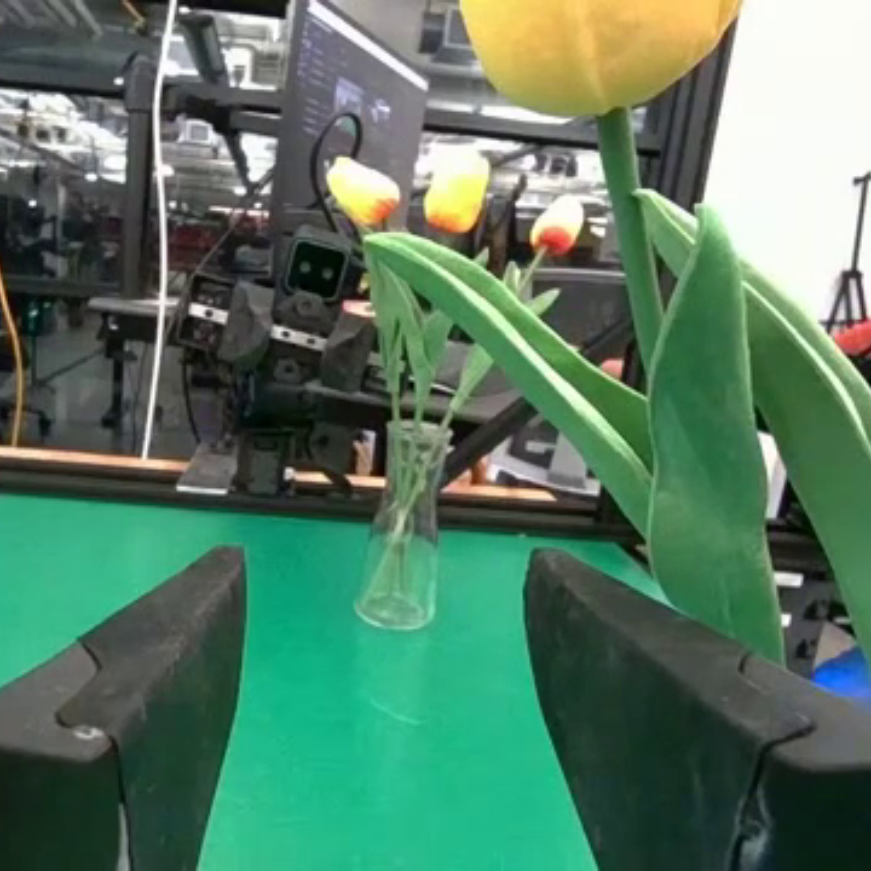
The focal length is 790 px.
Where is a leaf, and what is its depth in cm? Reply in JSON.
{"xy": [712, 569], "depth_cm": 12.2}
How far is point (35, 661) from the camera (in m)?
0.48
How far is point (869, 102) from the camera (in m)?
3.03
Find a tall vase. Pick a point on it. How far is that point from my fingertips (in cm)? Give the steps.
Where the fingertips would meet: pixel (392, 581), depth ≈ 11.0 cm
Tall vase: pixel (395, 606), depth ≈ 57.3 cm
Ahead = object depth - fingertip depth = 57.3 - 11.0 = 46.3 cm
Right of the fingertips ≈ 4.5 cm
Down from the fingertips ≈ 9.9 cm
Total distance = sqrt(ahead^2 + right^2 + down^2) = sqrt(46.3^2 + 4.5^2 + 9.9^2) = 47.6 cm
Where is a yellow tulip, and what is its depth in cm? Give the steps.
Position in the image: (584, 56)
Edges: (480, 58), (702, 58)
Span in the image = 702 - 480 = 222 px
True span ≈ 2.5 cm
Distance = focal length * true span / span in the image = 790 * 2.5 / 222 = 8.9 cm
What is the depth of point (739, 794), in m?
0.06
